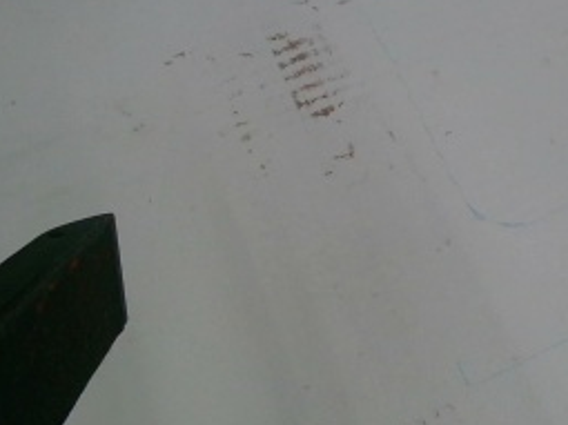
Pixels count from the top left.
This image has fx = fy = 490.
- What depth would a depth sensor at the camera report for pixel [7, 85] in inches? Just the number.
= 12.5
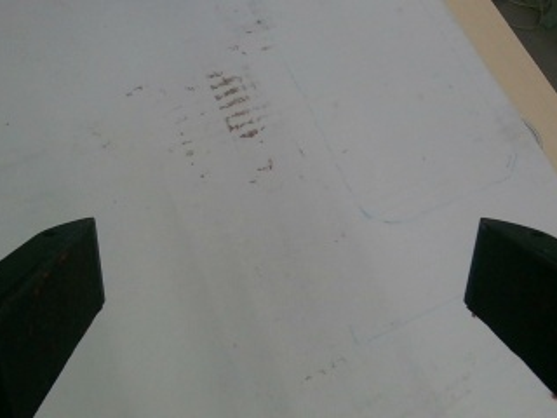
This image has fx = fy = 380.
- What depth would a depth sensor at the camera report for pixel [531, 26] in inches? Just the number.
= 61.2
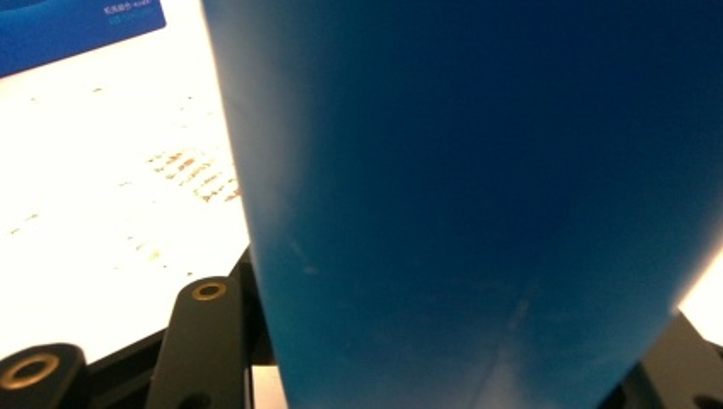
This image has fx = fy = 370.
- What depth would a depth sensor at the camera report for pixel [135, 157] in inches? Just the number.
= 9.2
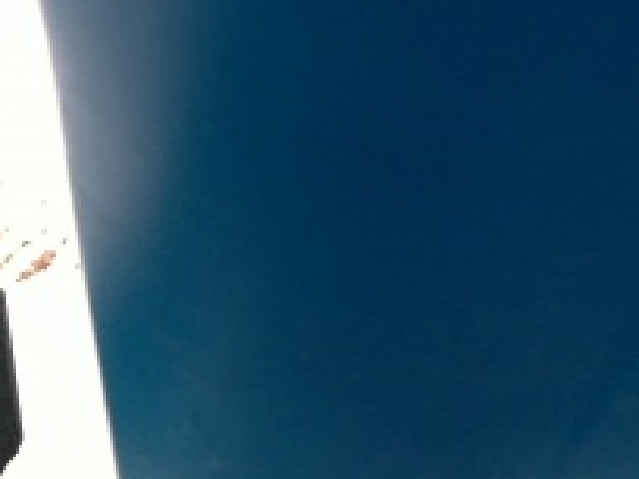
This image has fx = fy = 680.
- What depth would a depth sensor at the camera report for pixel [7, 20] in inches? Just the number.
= 13.4
